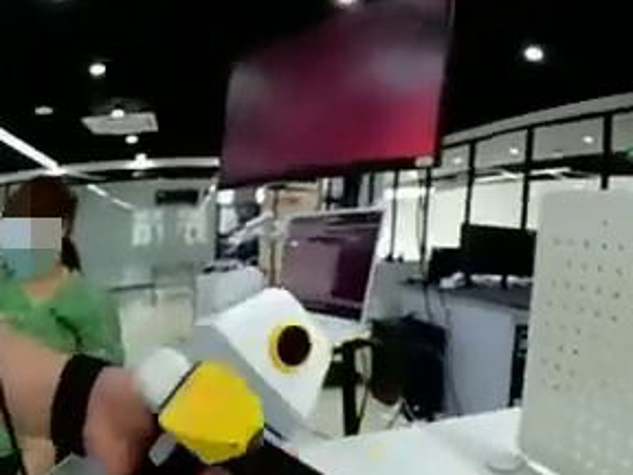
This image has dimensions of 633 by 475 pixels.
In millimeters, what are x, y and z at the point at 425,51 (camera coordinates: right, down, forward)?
(155, -317, 724)

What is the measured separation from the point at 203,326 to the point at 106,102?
5.486 metres

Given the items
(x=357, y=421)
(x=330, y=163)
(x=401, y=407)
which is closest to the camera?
(x=330, y=163)

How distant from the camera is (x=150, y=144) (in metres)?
5.739

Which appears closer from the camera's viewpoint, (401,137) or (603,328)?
(603,328)

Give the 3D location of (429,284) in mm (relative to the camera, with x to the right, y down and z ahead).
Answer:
(749, 312, 3010)

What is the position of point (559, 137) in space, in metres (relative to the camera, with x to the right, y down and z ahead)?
(2.303, -1.114, 4.147)

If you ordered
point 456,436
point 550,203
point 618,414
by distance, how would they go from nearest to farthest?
point 618,414, point 550,203, point 456,436

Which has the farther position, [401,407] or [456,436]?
[401,407]

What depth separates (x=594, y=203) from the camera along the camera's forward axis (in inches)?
17.98

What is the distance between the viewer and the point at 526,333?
2082 mm

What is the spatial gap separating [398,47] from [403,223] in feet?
19.899

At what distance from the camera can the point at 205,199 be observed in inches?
216.62

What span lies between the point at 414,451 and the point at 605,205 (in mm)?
422

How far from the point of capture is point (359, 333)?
842 mm

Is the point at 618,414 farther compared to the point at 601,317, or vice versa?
the point at 601,317

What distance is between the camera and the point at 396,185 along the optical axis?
702.3 centimetres

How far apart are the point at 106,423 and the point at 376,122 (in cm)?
66.3

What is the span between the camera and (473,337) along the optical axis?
2.364 metres

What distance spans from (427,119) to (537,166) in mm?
4298

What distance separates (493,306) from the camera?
224.2 cm

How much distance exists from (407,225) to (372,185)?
116.6cm

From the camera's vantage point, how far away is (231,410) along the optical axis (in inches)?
4.66
